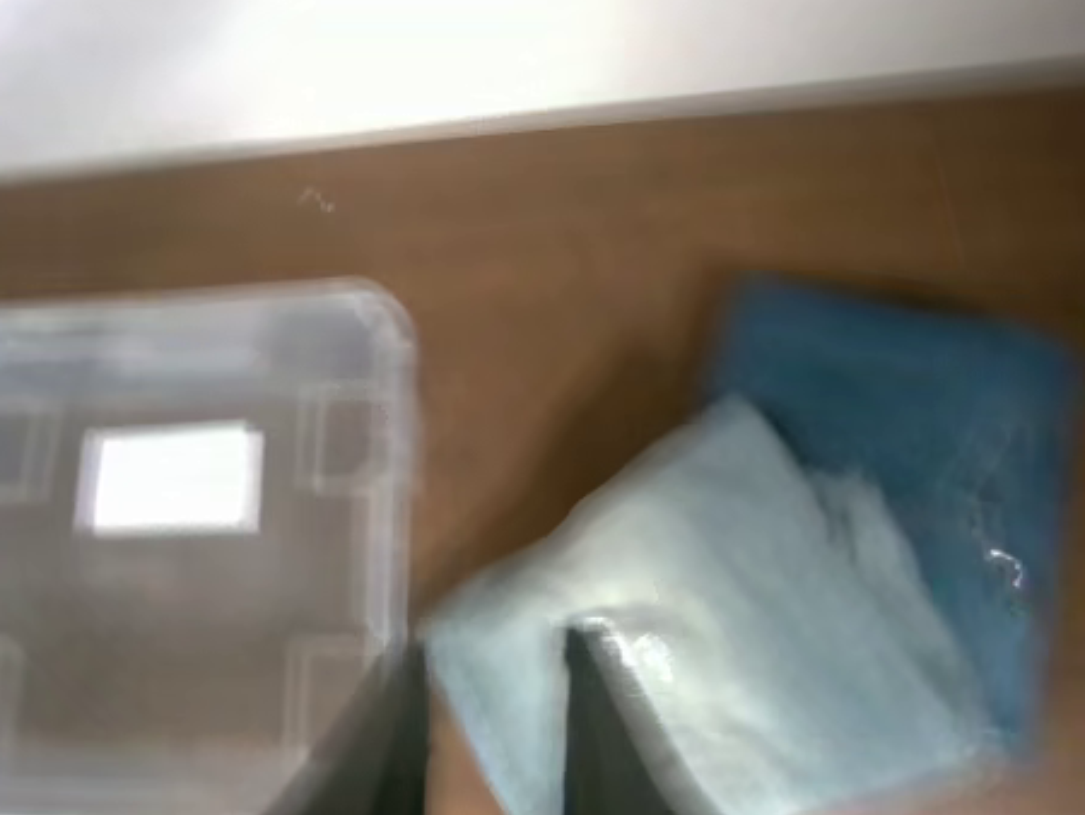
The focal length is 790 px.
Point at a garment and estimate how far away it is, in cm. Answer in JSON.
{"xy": [729, 563], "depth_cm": 41.2}
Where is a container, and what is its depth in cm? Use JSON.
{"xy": [61, 550], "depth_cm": 55.6}
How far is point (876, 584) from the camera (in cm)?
40.1
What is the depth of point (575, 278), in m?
0.569
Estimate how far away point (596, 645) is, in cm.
42.6
